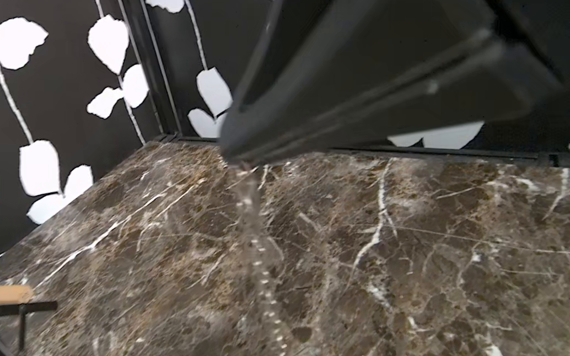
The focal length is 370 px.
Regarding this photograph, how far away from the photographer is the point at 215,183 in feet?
1.827

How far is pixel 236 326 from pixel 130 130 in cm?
53.1

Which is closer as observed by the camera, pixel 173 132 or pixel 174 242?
pixel 174 242

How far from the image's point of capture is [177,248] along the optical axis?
17.48 inches

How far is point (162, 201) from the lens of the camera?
1.773 ft

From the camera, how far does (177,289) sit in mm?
385

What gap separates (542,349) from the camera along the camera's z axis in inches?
12.00

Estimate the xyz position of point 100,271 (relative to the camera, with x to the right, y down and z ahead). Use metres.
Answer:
(-0.230, 0.110, 0.424)

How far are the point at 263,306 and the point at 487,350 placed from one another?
0.561 feet

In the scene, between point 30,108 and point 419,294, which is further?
point 30,108

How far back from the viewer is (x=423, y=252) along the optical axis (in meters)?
0.392

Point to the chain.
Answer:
[262, 257]

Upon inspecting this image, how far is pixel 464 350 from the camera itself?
30.7 cm

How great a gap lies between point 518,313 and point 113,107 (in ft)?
2.194

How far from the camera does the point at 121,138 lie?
712mm

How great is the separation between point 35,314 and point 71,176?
304 mm

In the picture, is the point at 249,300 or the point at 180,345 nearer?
the point at 180,345

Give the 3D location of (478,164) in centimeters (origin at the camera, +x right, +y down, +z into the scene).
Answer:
(21.8, -1.5, 49.8)
